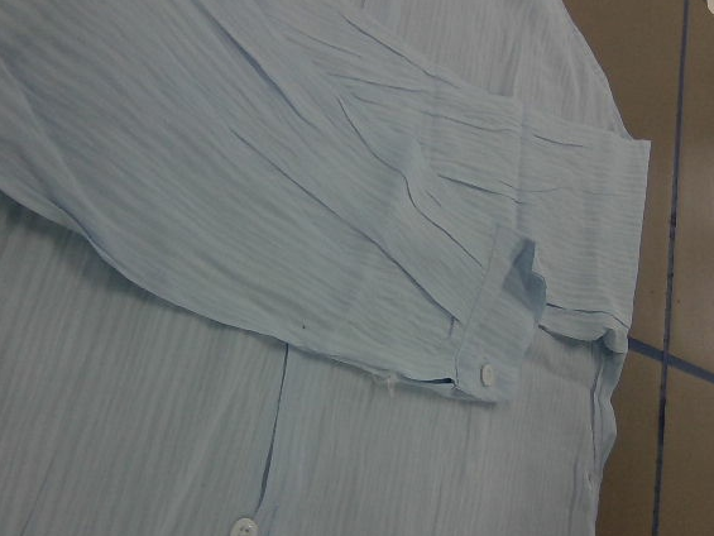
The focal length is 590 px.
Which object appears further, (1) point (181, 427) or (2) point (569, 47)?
(2) point (569, 47)

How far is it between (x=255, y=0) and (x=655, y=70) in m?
0.438

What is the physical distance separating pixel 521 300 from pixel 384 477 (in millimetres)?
145

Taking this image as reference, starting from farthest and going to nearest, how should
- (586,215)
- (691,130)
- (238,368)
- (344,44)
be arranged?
1. (691,130)
2. (586,215)
3. (344,44)
4. (238,368)

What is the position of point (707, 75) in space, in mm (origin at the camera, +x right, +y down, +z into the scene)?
(378, -208, 645)

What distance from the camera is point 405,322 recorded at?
1.026ft

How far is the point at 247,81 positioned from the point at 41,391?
15.1cm

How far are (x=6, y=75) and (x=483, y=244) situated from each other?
10.23 inches

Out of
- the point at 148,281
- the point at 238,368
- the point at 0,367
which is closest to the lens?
the point at 0,367

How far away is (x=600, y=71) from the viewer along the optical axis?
482 mm

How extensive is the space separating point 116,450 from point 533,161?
317 millimetres

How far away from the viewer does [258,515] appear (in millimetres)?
250

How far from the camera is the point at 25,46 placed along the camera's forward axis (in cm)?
20.2

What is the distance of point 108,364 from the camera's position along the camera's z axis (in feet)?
0.700

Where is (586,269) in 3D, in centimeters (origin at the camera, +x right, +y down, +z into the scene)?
(16.7, 0.1, 43.3)

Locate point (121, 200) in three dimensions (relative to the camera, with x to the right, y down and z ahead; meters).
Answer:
(-0.088, -0.025, 0.217)

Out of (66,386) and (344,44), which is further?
(344,44)

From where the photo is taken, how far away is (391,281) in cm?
30.8

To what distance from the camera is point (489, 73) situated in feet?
1.251

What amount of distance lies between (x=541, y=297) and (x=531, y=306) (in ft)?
0.033

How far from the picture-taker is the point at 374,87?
31.0 centimetres

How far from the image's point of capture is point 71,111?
207mm

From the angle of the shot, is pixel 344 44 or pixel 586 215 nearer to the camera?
pixel 344 44
